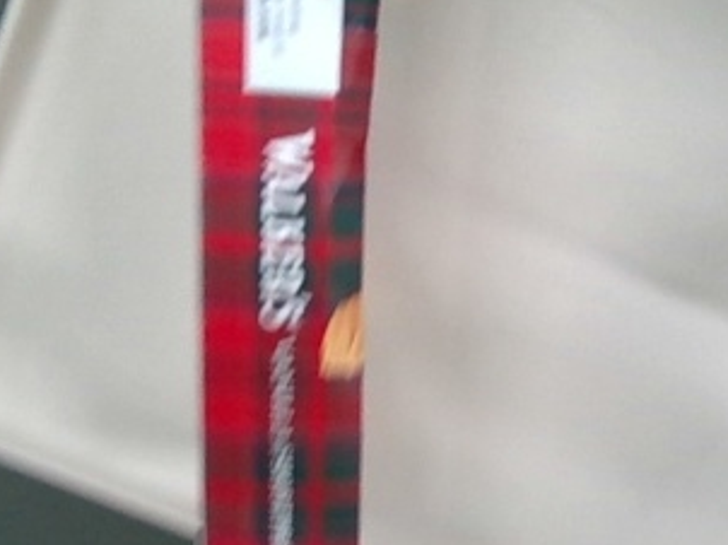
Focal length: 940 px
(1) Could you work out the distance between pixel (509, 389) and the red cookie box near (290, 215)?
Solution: 14 cm
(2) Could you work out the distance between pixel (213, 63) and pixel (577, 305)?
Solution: 16 cm
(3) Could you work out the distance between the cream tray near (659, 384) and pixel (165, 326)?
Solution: 17 cm
